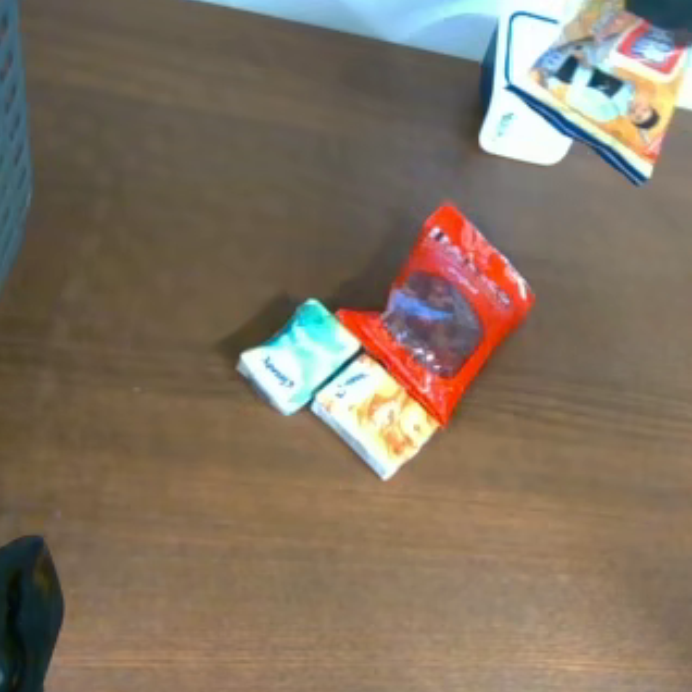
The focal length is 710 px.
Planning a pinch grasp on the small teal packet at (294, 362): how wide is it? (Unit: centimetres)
4.7 centimetres.
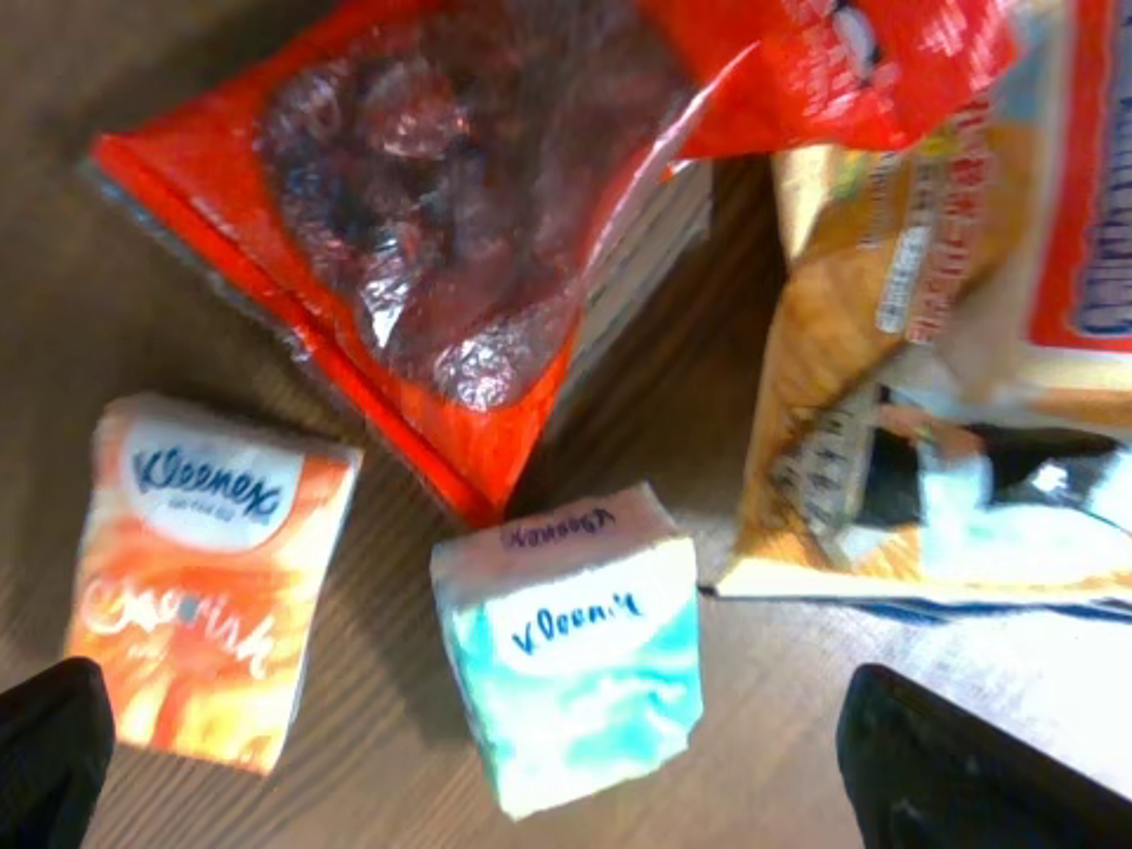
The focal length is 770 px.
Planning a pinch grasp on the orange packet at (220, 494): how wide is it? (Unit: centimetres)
5.1 centimetres.
